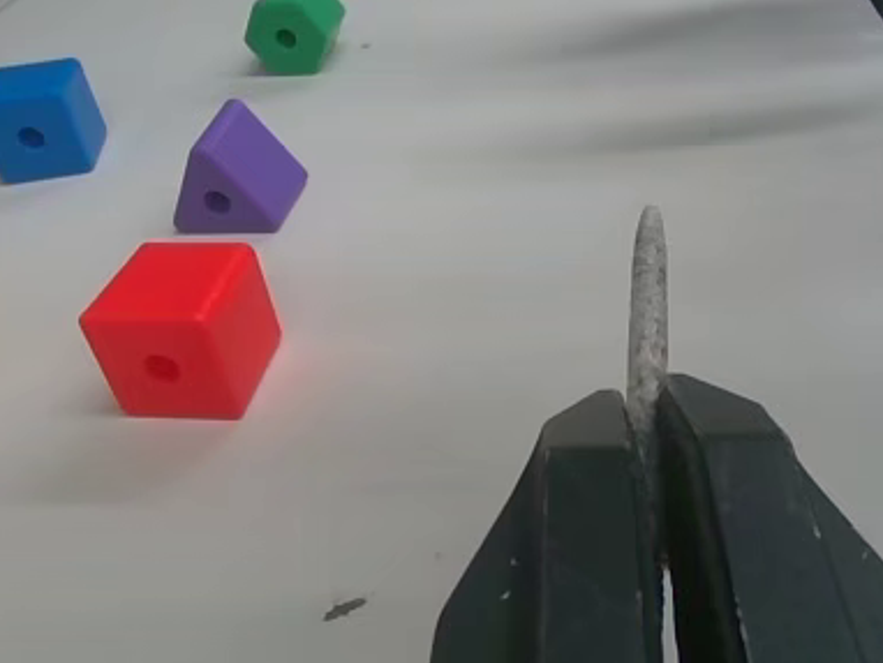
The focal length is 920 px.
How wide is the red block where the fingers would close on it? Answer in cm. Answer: 4.2 cm
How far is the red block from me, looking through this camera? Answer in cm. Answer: 18.7 cm
